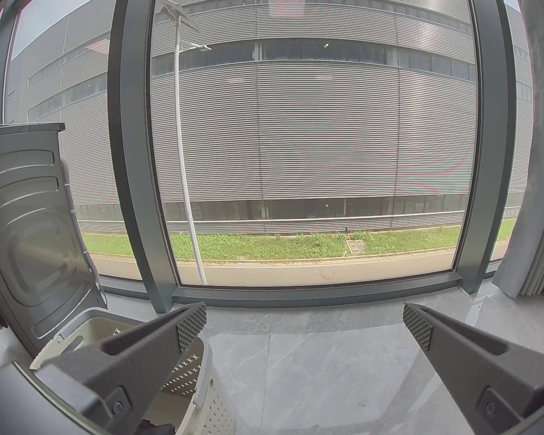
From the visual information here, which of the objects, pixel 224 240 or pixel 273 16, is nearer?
pixel 273 16

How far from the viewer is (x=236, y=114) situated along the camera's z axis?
0.713 m

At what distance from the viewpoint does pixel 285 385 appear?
1.877 feet

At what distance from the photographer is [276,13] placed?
0.556 m

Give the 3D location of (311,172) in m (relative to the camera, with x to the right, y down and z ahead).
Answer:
(0.149, -0.171, 0.772)

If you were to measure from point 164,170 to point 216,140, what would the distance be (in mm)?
263

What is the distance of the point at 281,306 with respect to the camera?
2.998ft

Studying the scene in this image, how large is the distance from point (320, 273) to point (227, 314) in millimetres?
456

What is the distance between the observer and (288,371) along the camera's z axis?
0.622m

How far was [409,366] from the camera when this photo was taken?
0.543m

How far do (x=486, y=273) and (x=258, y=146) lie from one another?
1.349m

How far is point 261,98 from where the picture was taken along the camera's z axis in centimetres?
68.5

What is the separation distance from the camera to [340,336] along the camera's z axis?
72.9cm

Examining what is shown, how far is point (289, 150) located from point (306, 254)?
442mm

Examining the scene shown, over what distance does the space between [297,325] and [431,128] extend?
0.981 m

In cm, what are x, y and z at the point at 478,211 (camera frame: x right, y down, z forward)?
(93.1, -0.9, 69.1)

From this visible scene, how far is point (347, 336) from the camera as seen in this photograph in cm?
72.2

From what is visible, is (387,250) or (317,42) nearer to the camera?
(317,42)

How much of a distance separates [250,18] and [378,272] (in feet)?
3.961

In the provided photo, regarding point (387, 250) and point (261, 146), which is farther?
point (387, 250)

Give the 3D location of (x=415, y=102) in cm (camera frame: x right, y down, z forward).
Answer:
(55.4, -44.6, 63.2)
